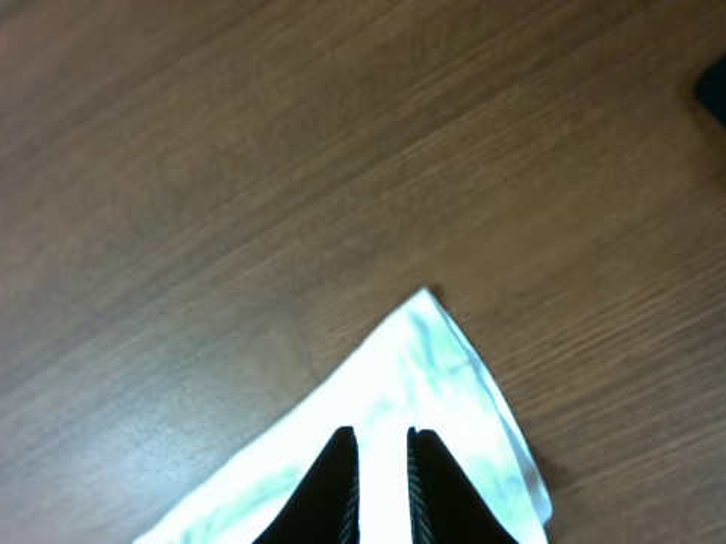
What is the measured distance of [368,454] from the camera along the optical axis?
232mm

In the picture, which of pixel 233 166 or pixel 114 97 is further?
pixel 114 97

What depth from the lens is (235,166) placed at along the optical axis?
0.902 feet

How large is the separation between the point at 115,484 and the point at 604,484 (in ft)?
0.81

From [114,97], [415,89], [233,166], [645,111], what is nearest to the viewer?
[645,111]

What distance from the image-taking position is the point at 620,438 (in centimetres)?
19.9

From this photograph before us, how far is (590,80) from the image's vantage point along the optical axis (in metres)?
0.22

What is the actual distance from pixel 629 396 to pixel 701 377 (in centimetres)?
2.9

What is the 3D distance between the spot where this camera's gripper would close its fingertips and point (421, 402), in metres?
0.14

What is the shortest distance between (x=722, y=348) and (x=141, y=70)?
340 mm

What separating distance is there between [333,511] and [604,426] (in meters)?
0.18

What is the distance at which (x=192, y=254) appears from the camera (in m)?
0.28

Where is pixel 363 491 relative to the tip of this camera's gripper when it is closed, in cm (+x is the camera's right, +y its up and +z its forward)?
(-0.5, -6.9, 13.6)

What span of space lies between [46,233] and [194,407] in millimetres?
150

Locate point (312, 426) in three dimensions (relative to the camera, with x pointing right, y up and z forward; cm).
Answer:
(-2.4, -7.6, 24.2)

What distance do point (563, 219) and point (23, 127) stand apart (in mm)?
337

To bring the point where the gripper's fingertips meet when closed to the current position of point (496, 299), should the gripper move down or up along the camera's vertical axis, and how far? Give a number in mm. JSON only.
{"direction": "up", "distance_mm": 22}

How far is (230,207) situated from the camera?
272 millimetres

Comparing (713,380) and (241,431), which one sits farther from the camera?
(241,431)

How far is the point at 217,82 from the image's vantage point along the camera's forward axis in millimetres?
285

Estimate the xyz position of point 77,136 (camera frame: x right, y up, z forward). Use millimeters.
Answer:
(-176, 84, 313)

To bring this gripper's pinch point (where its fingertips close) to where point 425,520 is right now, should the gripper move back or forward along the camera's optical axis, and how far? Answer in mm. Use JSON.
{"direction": "back", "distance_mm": 27}

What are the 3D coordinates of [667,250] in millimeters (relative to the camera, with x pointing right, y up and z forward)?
(131, 9, 202)

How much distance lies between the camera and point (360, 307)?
24.2 cm

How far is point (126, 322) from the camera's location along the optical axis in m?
0.28

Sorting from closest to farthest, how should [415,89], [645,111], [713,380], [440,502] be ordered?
[440,502]
[713,380]
[645,111]
[415,89]

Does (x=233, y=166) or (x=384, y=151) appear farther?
(x=233, y=166)
